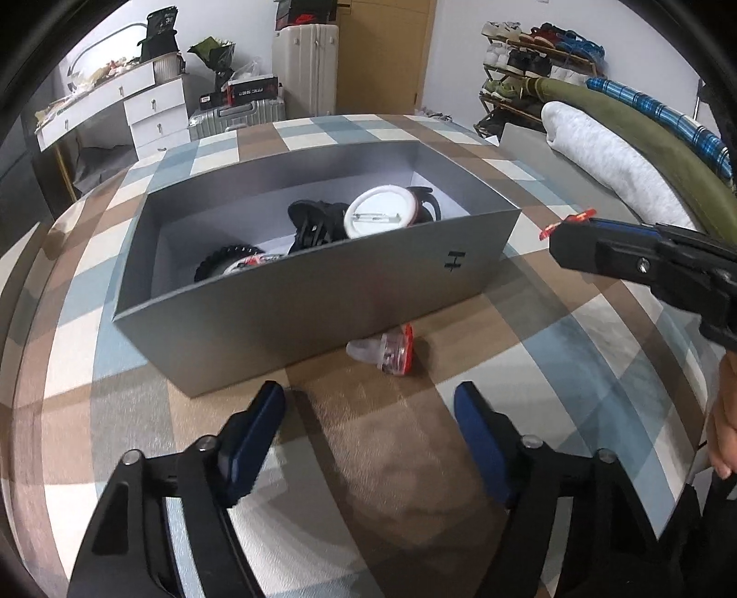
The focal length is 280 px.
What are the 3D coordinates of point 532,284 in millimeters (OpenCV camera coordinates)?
(120, -22, 182)

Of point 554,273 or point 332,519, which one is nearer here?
point 332,519

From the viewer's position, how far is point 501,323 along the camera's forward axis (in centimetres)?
15.8

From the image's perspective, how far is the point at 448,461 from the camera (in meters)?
0.108

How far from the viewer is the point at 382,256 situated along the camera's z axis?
4.06 inches

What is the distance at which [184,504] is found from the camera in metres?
0.045

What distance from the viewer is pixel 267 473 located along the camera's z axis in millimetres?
99

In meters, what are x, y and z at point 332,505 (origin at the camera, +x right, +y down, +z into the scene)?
(-0.014, 0.076, 0.094)

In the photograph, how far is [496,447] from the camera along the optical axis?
2.82 inches

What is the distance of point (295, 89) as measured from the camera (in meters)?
1.096

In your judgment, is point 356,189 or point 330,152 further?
point 356,189

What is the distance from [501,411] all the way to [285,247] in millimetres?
161

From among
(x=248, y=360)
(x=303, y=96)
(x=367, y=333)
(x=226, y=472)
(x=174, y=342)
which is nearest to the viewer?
(x=226, y=472)

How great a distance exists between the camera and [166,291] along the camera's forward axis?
0.119m

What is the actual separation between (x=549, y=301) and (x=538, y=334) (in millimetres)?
37

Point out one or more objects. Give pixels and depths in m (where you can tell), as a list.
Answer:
- grey open box (286,295): 0.096 m
- red lid (408,353): 0.118 m
- shoe rack (539,55)

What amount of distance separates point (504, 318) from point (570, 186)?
31.5cm

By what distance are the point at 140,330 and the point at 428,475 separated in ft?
0.404
